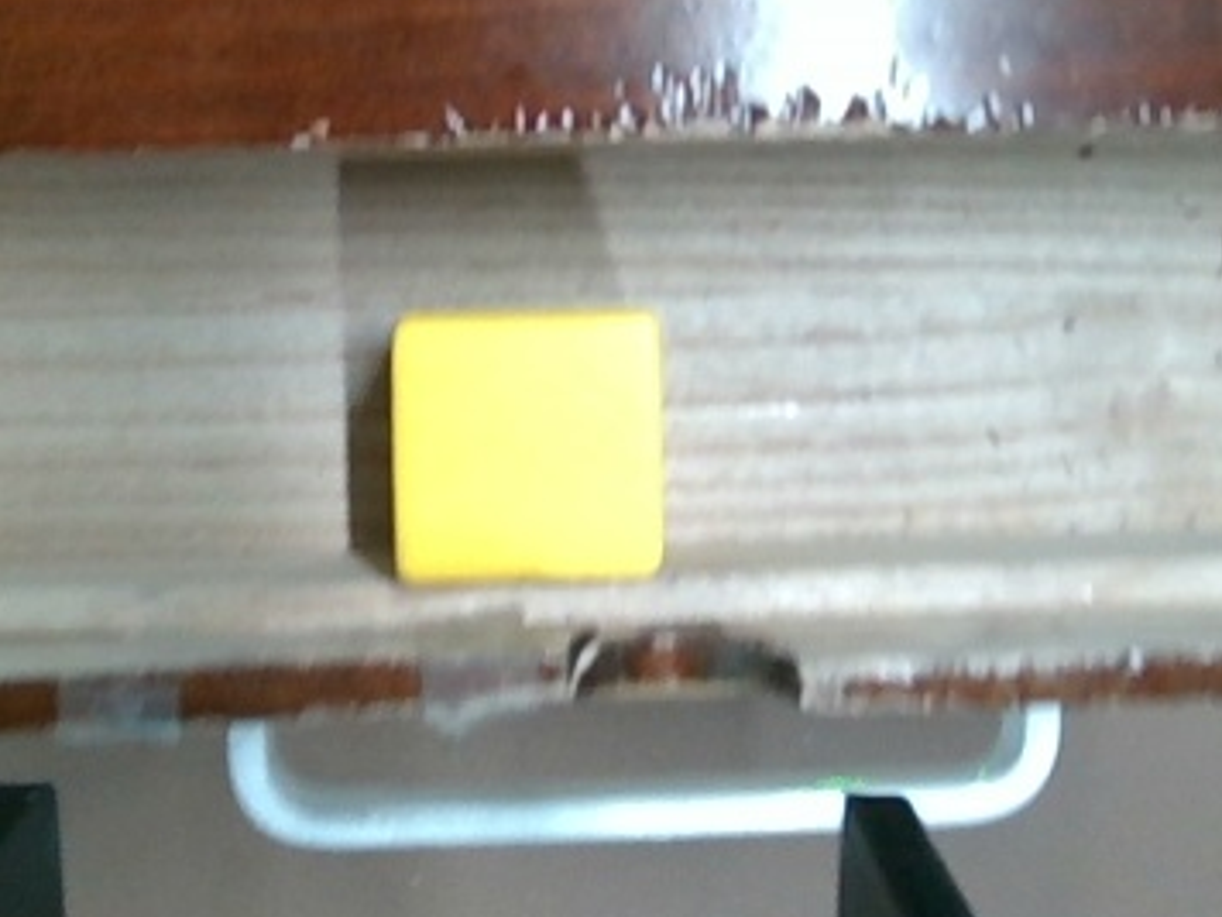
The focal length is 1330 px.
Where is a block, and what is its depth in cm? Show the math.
Pixel: (526, 444)
Edge pixels: (526, 310), (526, 582)
Span in pixels = 582 − 310 = 272 px
Physical span ≈ 5.0 cm
Distance = focal length × physical span / span in pixels = 1330 × 5.0 / 272 = 24.4 cm
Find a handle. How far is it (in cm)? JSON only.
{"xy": [647, 815], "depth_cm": 29.0}
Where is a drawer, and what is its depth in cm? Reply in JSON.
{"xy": [132, 406], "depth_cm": 28.6}
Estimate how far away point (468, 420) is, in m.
0.245
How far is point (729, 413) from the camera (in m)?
0.292
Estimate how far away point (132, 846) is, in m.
0.401
